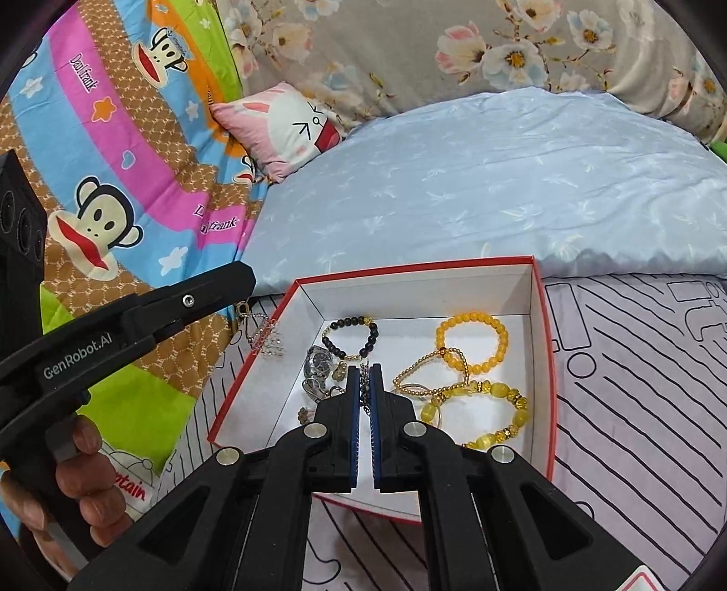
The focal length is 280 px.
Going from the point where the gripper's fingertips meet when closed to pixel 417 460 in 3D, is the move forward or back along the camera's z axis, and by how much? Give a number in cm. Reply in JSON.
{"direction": "back", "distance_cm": 5.9}

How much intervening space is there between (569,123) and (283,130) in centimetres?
77.8

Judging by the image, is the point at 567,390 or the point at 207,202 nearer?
the point at 567,390

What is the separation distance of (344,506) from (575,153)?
55.5 cm

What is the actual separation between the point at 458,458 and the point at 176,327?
11.6cm

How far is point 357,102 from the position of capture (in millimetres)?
811

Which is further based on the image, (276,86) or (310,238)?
(276,86)

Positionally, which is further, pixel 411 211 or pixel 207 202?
pixel 207 202

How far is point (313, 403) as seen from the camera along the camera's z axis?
24.9cm

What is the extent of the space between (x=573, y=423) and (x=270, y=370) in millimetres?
257

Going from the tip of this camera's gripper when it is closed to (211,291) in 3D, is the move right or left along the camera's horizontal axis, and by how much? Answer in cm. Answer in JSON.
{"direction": "left", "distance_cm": 6.8}

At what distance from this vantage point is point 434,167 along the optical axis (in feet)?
1.40

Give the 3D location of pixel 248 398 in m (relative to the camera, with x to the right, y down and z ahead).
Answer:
(-0.101, 0.080, 0.221)

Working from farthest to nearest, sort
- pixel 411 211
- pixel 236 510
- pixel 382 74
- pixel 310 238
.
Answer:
pixel 382 74 > pixel 310 238 > pixel 411 211 > pixel 236 510

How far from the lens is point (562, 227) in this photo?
0.738 feet

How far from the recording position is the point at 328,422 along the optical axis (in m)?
0.09

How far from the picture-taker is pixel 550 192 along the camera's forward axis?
0.27 m

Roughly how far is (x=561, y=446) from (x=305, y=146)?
2.980ft

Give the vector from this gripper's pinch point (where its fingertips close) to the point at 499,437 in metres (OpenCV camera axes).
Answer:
(0.092, 0.054, 0.034)

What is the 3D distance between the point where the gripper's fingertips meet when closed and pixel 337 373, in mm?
136

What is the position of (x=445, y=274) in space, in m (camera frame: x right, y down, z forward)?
(0.066, -0.026, 0.224)

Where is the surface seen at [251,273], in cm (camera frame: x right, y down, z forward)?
(-5.6, -1.6, 13.1)

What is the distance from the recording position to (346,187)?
0.49m

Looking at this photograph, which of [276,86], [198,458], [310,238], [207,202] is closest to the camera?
[198,458]

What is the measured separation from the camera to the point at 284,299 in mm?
274

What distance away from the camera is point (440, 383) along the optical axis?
8.46 inches

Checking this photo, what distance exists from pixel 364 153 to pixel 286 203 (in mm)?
240
